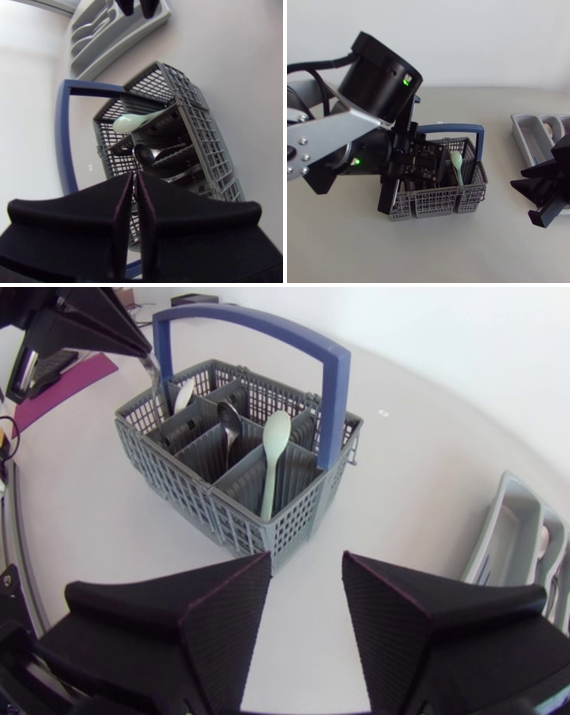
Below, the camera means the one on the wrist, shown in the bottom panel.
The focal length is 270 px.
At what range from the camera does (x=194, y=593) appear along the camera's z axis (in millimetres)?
70

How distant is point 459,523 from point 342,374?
0.962 feet

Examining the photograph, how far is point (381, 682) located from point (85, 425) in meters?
0.58

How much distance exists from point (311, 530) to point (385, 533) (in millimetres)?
99

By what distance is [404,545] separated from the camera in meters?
0.30

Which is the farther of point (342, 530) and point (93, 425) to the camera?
point (93, 425)

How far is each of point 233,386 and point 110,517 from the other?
227mm

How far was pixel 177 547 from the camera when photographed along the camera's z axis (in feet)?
0.93

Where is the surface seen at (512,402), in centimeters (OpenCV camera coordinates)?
(54.9, -23.5, 45.1)

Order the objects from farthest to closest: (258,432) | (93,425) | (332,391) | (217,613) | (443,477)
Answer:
(93,425) > (443,477) > (258,432) > (332,391) > (217,613)

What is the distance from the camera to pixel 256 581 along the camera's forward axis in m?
0.12

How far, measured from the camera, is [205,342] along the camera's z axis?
25.03 inches

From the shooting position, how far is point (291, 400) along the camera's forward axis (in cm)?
27.6

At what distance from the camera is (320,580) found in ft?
0.89

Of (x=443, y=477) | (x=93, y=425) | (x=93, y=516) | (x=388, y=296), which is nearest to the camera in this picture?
(x=93, y=516)

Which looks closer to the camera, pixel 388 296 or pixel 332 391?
pixel 332 391

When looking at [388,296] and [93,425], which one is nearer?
[93,425]

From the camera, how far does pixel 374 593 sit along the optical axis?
3.39 inches

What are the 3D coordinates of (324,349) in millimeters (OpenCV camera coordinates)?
(21, -86, 135)

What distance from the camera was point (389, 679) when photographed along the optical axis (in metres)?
0.07

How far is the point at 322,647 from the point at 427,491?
26.1cm

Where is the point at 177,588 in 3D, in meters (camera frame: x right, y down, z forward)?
(-0.033, 0.026, 0.075)

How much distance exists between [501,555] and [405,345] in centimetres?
57.6
